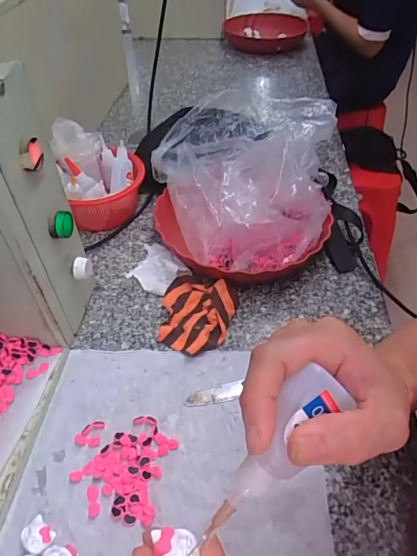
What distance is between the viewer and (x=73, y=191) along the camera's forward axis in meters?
0.573

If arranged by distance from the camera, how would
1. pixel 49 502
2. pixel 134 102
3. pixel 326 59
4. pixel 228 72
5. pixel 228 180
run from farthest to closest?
1. pixel 326 59
2. pixel 228 72
3. pixel 134 102
4. pixel 228 180
5. pixel 49 502

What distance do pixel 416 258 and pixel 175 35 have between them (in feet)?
4.055

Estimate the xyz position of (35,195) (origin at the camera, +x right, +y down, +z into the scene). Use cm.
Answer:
(-16.0, -7.7, 38.1)

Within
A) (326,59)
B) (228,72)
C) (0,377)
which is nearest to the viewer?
(0,377)

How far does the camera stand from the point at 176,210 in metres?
0.599

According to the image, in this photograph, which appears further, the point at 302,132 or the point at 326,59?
the point at 326,59

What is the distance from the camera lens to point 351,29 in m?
1.504

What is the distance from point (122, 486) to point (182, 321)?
198 mm

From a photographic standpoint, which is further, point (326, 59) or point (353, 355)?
point (326, 59)

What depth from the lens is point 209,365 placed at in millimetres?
467

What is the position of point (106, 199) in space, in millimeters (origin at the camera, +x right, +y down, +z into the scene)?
(-143, -109, 574)

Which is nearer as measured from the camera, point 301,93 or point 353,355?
point 353,355

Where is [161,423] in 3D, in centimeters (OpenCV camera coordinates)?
(-4.8, 14.9, 41.9)

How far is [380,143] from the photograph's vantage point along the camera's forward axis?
46.87 inches

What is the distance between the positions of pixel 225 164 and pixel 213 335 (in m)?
0.259

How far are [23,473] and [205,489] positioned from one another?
0.173 meters

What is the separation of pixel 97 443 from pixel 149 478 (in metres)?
0.065

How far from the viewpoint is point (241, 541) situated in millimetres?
347

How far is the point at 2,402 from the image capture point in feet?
1.357

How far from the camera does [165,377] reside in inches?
18.07

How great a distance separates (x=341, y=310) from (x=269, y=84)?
2.328ft

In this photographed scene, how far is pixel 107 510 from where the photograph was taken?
36.6cm
